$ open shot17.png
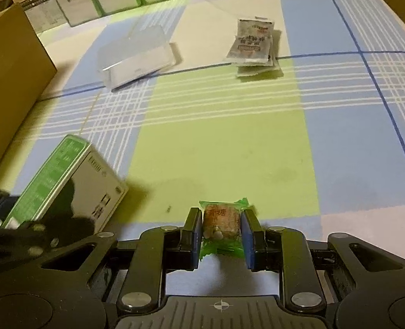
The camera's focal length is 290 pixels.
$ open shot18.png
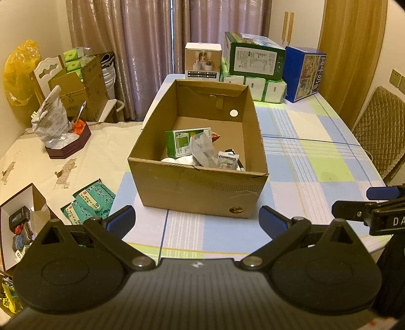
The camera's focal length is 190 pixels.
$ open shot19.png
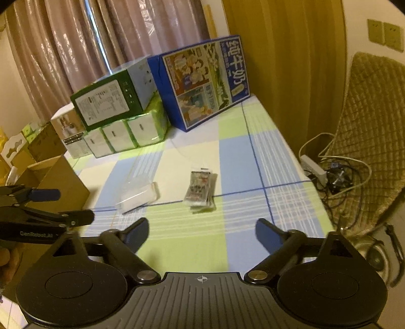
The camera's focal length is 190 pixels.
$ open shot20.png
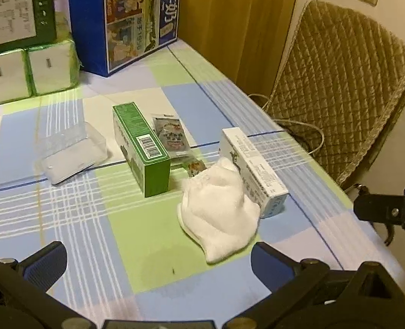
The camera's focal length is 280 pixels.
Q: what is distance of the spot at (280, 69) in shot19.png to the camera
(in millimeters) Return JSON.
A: {"result_mm": 582}
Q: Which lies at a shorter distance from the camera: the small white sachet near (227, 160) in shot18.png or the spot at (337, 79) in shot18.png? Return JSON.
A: {"result": "small white sachet near (227, 160) in shot18.png"}
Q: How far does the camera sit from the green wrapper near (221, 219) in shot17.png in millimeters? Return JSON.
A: {"result_mm": 143}
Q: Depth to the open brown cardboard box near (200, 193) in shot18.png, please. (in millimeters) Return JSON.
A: {"result_mm": 308}
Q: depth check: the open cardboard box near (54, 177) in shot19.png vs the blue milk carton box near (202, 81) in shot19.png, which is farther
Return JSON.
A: {"result": "blue milk carton box"}
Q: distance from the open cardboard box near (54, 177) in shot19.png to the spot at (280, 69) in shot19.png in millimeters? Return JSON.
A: {"result_mm": 775}
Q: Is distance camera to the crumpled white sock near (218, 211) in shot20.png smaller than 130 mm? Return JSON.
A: {"result": false}
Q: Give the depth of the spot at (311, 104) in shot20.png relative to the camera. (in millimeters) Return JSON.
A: {"result_mm": 865}
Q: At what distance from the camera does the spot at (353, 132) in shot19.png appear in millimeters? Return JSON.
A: {"result_mm": 558}
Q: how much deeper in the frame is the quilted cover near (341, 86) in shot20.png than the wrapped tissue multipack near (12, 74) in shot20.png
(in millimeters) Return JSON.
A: {"result_mm": 359}
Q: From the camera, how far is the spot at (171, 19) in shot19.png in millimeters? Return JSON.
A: {"result_mm": 1047}
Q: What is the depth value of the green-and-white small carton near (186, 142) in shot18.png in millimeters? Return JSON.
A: {"result_mm": 409}
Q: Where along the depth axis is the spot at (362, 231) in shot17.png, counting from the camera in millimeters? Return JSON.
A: {"result_mm": 162}
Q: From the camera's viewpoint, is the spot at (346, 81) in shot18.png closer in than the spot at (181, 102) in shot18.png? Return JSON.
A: {"result": false}
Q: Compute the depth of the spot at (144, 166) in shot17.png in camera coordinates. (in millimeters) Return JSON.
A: {"result_mm": 241}
